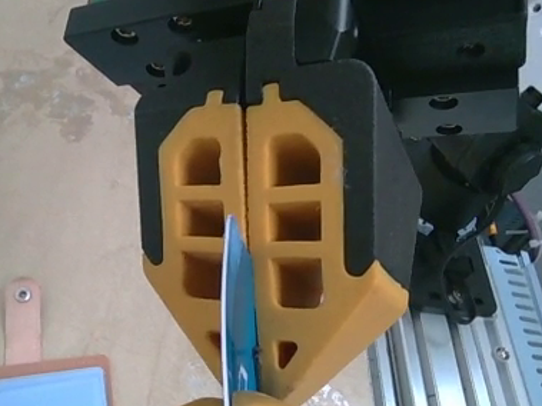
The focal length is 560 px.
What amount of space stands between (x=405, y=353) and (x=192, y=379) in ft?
0.515

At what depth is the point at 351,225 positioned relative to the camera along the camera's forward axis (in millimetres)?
105

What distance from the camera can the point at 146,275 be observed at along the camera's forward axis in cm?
12.3

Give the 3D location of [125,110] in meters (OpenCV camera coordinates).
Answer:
(-0.132, -0.084, 0.498)

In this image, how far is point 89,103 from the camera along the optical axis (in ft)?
1.614

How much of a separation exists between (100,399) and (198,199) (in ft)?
0.832

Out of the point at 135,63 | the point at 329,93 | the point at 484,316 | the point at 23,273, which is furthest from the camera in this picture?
the point at 484,316

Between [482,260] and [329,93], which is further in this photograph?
[482,260]

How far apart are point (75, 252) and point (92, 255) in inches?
0.49

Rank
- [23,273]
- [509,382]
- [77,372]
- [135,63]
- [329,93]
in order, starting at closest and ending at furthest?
[329,93]
[135,63]
[77,372]
[23,273]
[509,382]

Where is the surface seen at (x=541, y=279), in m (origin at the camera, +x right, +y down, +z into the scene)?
(0.228, 0.065, 0.491)

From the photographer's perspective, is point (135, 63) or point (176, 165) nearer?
point (176, 165)

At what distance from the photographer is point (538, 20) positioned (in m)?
0.366

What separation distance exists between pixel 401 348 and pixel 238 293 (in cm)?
33.8

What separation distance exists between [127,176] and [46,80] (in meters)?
0.135

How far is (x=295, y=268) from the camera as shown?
4.50 inches

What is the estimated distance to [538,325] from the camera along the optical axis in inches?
17.95

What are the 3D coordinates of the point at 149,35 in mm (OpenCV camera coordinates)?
(-29, -39, 129)

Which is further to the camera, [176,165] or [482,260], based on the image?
[482,260]

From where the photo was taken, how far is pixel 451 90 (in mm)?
143

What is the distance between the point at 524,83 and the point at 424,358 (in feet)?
0.659

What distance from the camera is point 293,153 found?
0.114 metres

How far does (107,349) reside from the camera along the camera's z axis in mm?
354
